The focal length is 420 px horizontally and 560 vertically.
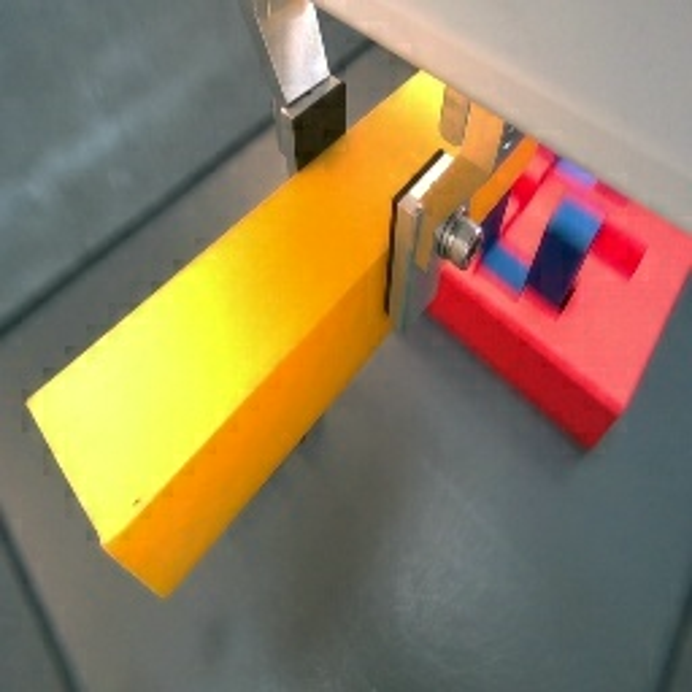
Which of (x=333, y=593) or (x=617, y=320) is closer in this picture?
(x=333, y=593)

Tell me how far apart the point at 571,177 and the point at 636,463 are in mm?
215

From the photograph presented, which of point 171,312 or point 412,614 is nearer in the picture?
point 171,312

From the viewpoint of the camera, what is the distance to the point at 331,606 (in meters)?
0.297

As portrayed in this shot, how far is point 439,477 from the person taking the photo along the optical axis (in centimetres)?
33.6

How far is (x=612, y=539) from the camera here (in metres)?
0.312

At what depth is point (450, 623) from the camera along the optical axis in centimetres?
29.0

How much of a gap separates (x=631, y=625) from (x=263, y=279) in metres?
0.322

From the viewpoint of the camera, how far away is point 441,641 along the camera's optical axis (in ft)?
0.937

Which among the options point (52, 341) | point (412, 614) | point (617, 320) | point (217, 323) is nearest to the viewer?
point (217, 323)

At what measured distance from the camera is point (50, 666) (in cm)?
27.6

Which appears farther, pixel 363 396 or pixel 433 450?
pixel 363 396

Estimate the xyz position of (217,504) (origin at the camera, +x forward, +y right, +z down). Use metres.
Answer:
(0.115, -0.033, 0.033)

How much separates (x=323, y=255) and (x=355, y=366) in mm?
38

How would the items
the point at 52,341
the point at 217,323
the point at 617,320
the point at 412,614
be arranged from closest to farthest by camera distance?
the point at 217,323 < the point at 412,614 < the point at 617,320 < the point at 52,341

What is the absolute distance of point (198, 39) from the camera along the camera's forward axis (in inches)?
19.31

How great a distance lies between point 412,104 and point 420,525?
239mm

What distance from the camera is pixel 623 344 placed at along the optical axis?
0.321 metres

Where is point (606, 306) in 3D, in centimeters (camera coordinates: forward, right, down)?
(33.8, 21.7, -2.4)

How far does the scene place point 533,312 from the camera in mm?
336

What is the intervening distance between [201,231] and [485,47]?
43.6 centimetres

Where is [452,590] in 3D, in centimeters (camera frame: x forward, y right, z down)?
(30.0, 8.2, 13.1)

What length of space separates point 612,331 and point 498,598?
0.177 meters
